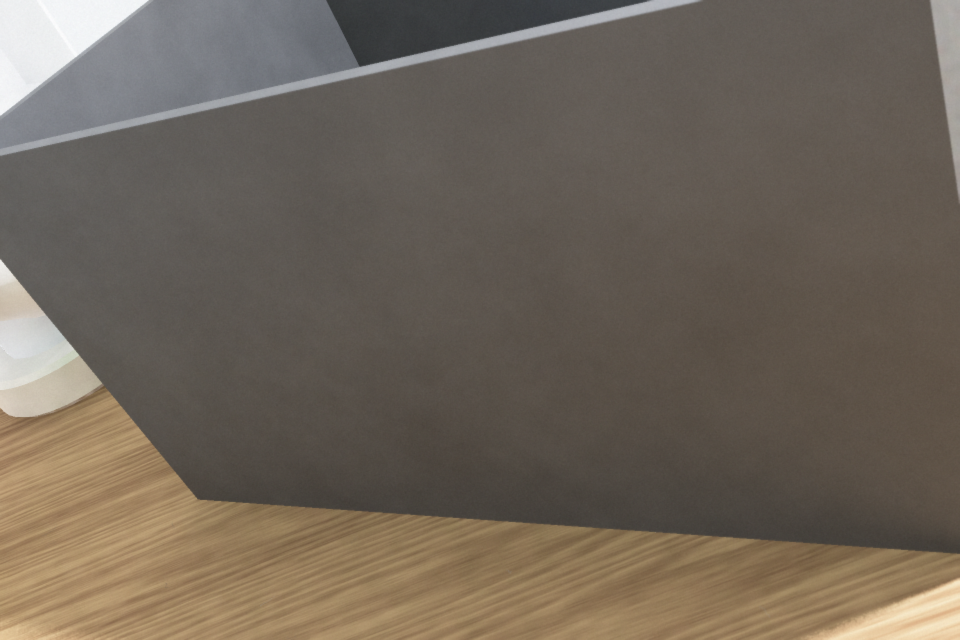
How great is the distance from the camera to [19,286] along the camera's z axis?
2.119 ft

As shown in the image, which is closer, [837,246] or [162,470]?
[837,246]

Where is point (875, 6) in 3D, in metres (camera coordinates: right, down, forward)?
(0.093, -0.074, 0.236)

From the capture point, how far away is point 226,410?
0.477 meters

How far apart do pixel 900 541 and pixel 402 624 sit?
0.666ft

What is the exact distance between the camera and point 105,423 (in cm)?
66.1

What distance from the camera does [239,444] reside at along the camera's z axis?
1.622 feet

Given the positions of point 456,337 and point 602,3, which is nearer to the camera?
point 456,337

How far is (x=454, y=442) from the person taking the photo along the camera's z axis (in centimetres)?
42.3

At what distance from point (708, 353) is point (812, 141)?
0.294ft

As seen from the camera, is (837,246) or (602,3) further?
(602,3)

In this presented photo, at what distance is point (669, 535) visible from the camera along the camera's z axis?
0.408m

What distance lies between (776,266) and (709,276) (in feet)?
0.070

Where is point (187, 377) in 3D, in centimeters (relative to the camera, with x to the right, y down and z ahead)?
(-13.8, 2.7, 47.0)

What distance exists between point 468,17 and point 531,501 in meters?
0.332

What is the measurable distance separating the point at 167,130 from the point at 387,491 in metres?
0.199

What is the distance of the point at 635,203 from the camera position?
30.1 cm

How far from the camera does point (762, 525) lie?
383 mm

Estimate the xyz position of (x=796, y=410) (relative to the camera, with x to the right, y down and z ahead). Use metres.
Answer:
(0.106, 0.030, 0.335)

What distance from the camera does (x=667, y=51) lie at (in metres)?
0.264

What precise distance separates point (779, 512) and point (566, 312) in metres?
0.115

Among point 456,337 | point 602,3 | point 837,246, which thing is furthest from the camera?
point 602,3

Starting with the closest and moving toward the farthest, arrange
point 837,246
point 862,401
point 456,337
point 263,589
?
point 837,246, point 862,401, point 456,337, point 263,589
